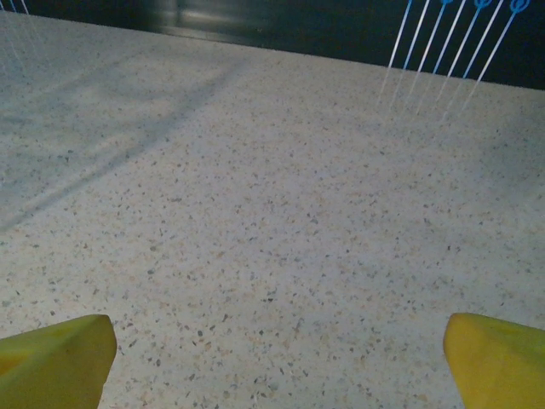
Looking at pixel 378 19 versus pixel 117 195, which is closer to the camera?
pixel 117 195

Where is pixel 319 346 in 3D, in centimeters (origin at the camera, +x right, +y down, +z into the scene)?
(2.5, 7.5, 17.9)

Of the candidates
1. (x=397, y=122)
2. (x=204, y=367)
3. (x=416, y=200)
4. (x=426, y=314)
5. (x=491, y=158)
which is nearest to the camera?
(x=204, y=367)

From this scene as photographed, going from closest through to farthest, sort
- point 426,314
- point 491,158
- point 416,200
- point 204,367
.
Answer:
point 204,367, point 426,314, point 416,200, point 491,158

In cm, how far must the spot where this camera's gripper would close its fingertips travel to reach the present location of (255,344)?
9.4

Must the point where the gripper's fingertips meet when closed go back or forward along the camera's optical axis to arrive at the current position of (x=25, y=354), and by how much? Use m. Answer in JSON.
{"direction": "back", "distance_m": 0.024}

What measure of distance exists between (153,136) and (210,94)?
88 mm

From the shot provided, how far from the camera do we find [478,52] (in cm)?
39.6

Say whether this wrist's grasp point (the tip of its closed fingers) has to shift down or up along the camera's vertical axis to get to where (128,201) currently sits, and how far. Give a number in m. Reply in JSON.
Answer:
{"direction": "up", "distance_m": 0.039}

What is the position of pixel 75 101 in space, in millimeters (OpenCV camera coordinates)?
(-193, -103, 321)

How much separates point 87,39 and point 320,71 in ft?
0.977

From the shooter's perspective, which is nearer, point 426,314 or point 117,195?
point 426,314

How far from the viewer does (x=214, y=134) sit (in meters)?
0.300

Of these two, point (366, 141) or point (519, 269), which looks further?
point (366, 141)

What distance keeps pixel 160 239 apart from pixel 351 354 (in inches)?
5.35

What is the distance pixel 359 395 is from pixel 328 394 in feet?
0.052

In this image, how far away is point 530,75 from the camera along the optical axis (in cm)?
40.4

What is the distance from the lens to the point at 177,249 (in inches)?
8.48

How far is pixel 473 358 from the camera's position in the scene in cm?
8.1

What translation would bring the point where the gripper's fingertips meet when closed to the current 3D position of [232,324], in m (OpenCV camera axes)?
(-0.024, 0.030, 0.092)

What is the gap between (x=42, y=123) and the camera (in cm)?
29.5

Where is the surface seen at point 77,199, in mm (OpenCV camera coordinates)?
(-141, -6, 237)

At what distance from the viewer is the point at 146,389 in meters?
0.160

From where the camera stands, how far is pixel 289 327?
18.5 centimetres

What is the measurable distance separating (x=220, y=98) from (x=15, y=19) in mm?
341

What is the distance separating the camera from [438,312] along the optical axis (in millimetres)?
197

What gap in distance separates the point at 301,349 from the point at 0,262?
187 mm
